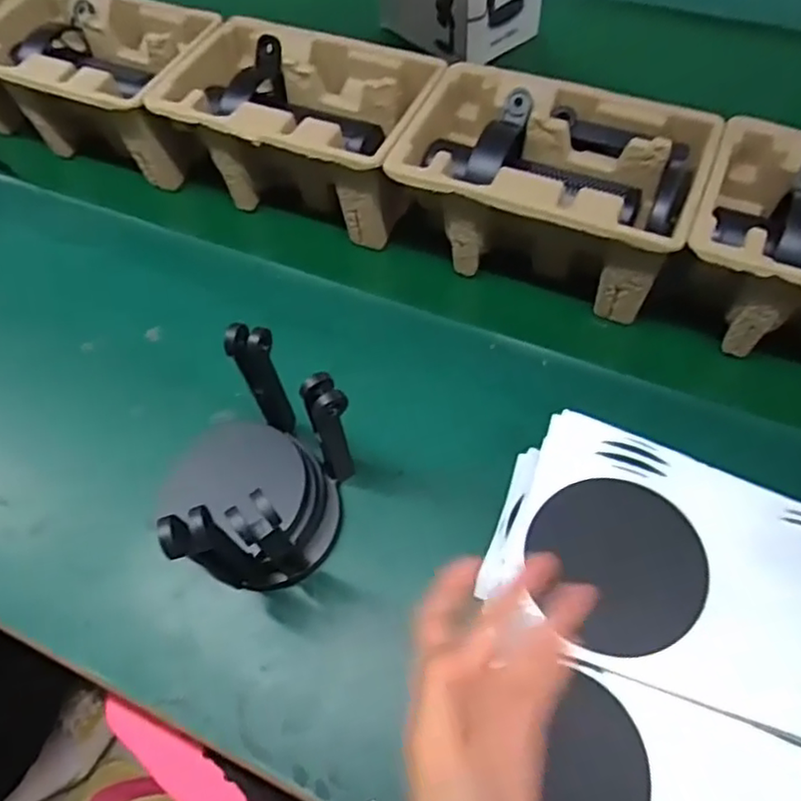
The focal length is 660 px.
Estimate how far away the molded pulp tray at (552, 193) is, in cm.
53.8
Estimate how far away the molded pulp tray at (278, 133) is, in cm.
59.8
